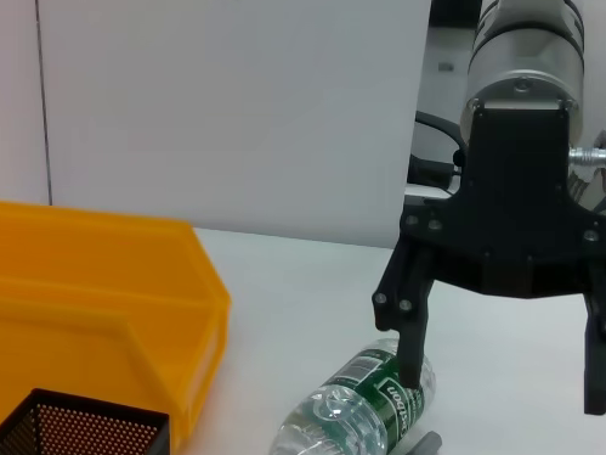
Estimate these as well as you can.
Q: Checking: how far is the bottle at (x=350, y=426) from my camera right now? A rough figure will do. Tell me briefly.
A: Its depth is about 444 millimetres.
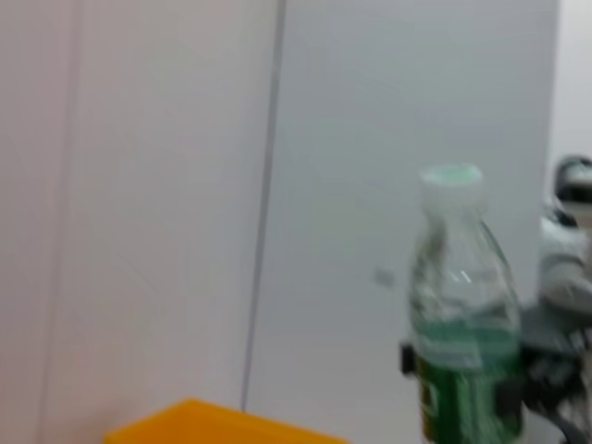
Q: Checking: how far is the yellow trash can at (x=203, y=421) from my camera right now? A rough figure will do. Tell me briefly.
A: Its depth is about 593 millimetres.
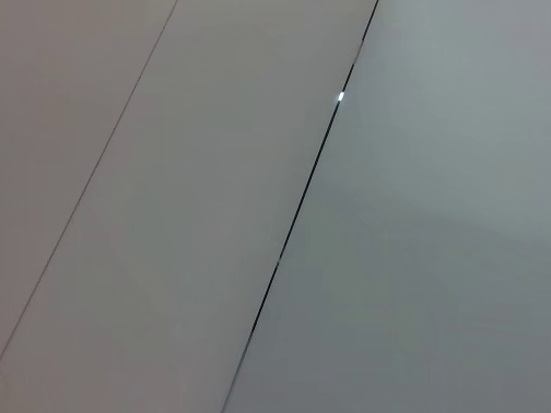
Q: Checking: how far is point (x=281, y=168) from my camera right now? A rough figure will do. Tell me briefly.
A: Its depth is about 879 millimetres.
